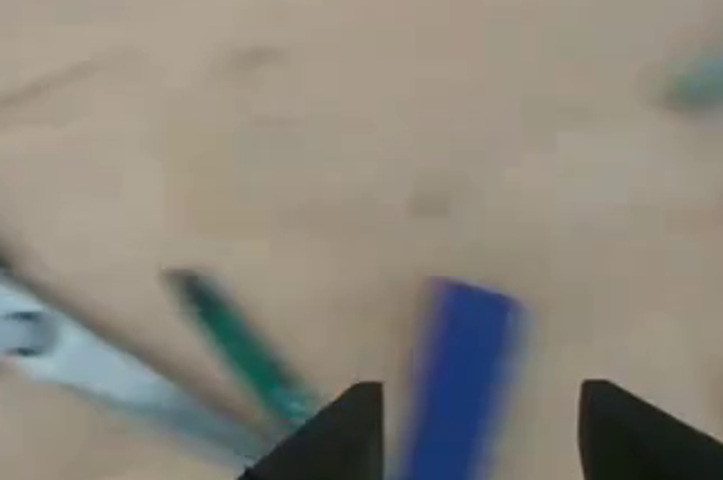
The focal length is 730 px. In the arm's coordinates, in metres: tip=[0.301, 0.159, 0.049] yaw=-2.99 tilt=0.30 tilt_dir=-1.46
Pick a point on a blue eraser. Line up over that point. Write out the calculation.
Blue eraser: pixel (459, 395)
Where the gripper would land: (463, 364)
Error right in the image: about 0.000 m
Error up in the image: about -0.007 m
Image right, in the arm's axes = (cos(yaw), sin(yaw)) = (cos(-2.99), sin(-2.99)) = (-0.989, -0.151)
Image up, in the arm's axes = (-sin(yaw), cos(yaw)) = (0.151, -0.989)
Move = error right * image right + error up * image up = 0.000 * (-0.989, -0.151) + (-0.007) * (0.151, -0.989) = (-0.001, 0.007) m
Target = tip + move = (0.301, 0.159) + (-0.001, 0.007) = (0.300, 0.166) m
Distance to move = sqrt((-0.001)^2 + 0.007^2) = 0.007 m
Lined up before moving (within 0.02 m)? 0.007 < 0.02, so yes
